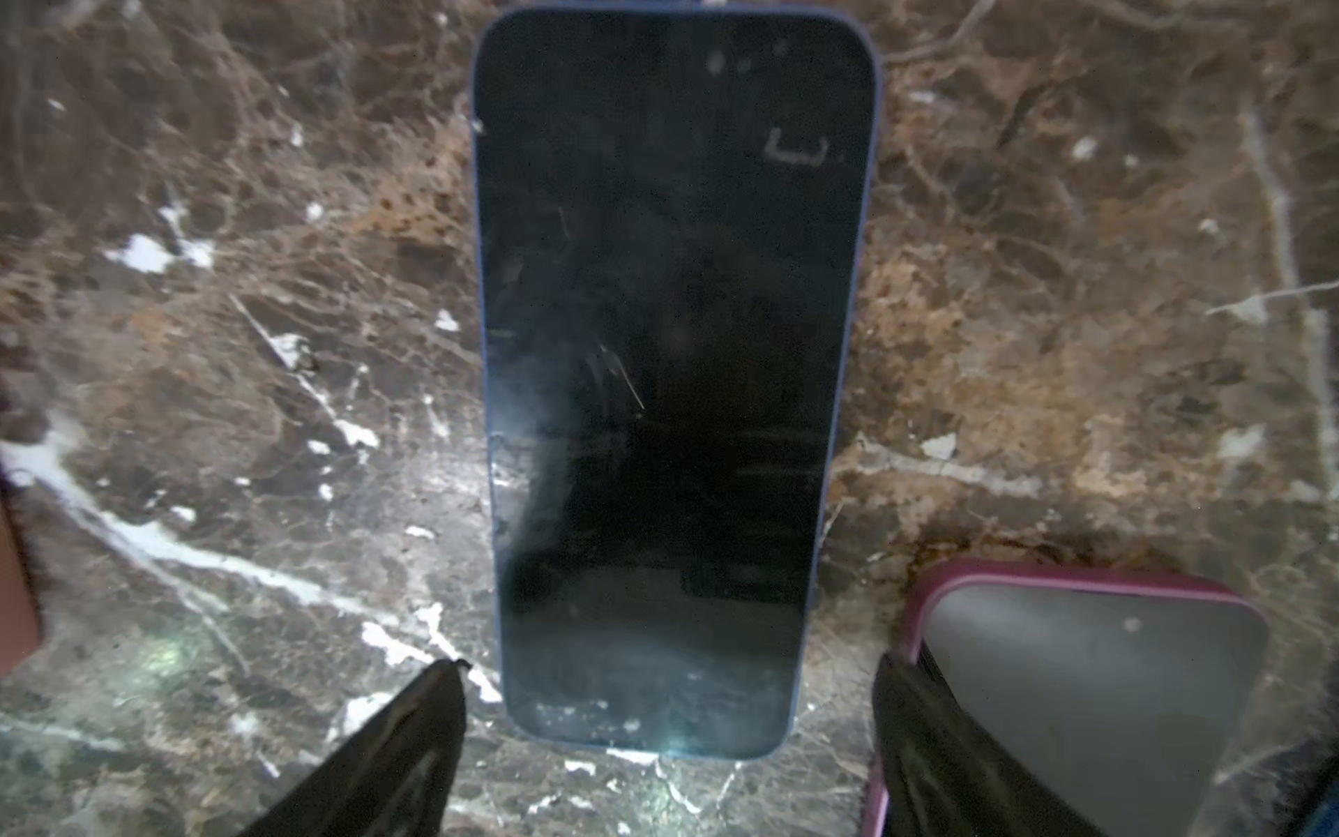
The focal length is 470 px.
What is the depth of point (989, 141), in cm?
8.8
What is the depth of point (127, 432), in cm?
11.1
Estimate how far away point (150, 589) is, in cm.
12.1
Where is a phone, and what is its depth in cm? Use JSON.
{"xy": [676, 129], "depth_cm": 8.3}
